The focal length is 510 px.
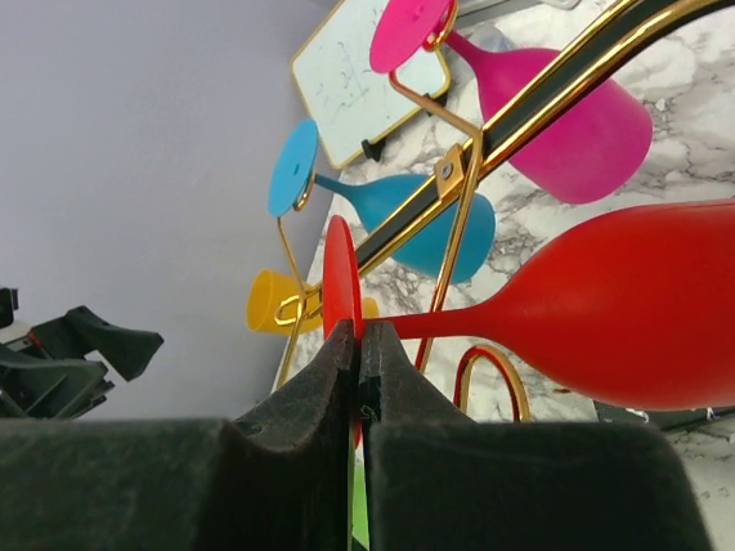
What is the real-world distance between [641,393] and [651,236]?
54 millimetres

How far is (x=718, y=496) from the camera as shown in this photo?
0.333m

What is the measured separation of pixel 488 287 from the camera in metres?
0.559

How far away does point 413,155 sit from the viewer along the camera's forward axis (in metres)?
0.752

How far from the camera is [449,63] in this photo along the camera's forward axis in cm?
72.8

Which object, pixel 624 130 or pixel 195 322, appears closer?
pixel 624 130

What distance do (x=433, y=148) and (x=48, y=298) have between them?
62.9 cm

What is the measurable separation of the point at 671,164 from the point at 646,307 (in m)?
0.325

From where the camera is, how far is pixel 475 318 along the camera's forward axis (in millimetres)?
173

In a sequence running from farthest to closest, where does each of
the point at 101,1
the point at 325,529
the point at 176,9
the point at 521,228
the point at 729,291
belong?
the point at 176,9
the point at 101,1
the point at 521,228
the point at 729,291
the point at 325,529

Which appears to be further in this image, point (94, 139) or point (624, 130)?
point (94, 139)

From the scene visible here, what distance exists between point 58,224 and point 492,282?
2.147ft

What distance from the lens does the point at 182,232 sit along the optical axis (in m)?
0.870

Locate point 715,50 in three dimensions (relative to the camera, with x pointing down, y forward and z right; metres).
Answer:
(-0.188, 0.405, 0.292)

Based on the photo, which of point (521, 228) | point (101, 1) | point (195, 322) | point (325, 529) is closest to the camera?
point (325, 529)

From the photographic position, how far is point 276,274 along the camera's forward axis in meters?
0.678

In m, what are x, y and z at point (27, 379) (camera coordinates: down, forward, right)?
(0.092, 0.458, -0.301)

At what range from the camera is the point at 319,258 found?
3.028 feet

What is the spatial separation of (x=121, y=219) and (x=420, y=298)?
19.89 inches

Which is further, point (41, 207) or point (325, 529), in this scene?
point (41, 207)

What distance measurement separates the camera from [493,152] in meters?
0.185

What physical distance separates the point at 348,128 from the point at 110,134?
371 mm

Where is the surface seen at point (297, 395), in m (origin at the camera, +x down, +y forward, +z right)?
(0.021, 0.090, -0.012)
